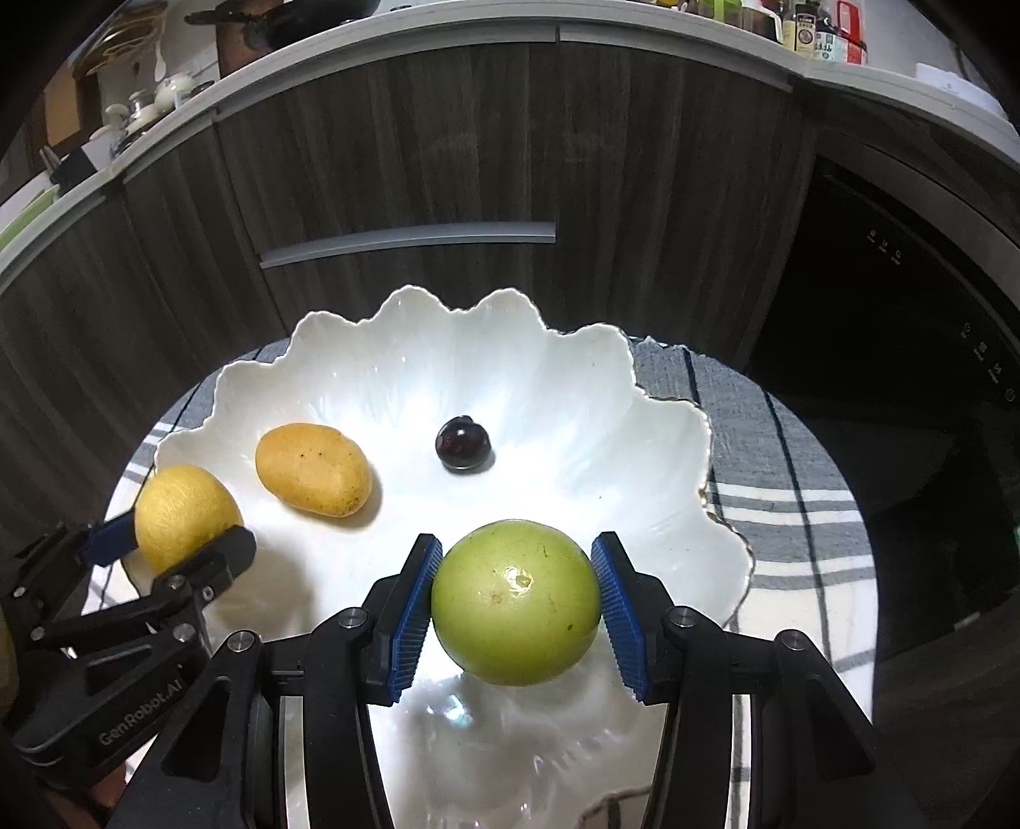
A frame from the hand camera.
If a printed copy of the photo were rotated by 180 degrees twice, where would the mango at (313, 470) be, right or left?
Left
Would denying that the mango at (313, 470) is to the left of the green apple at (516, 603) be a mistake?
Yes
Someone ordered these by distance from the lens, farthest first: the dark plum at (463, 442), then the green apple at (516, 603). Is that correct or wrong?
Correct
